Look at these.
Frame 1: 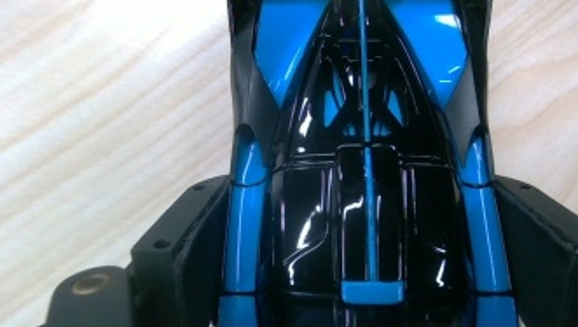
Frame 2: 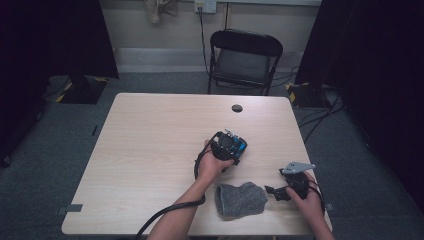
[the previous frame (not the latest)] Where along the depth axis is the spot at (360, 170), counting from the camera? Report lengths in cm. 8.2
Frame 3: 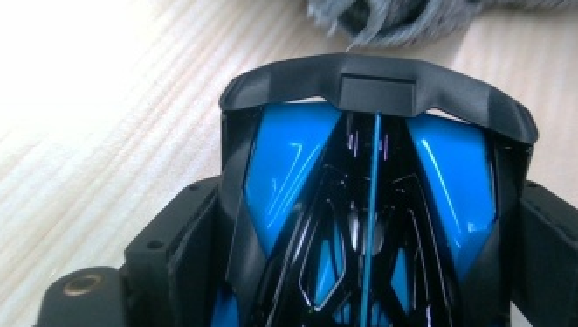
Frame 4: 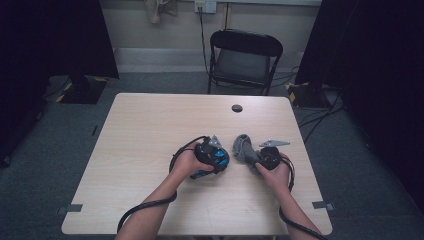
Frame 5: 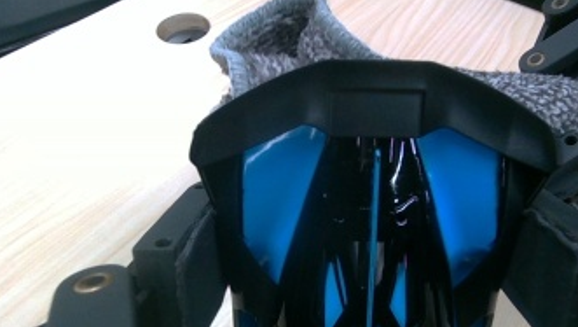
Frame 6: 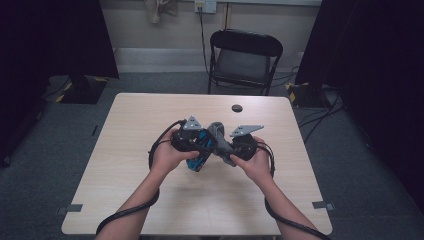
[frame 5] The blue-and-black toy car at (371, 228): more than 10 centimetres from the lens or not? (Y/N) N
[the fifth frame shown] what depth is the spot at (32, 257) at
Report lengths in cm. 23.2
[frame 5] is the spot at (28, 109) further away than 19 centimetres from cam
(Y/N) Y
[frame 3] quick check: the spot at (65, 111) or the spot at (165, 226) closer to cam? spot at (165, 226)
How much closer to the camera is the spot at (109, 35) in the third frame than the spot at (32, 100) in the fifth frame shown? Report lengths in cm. 16.5
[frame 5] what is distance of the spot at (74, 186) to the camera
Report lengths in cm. 26.2
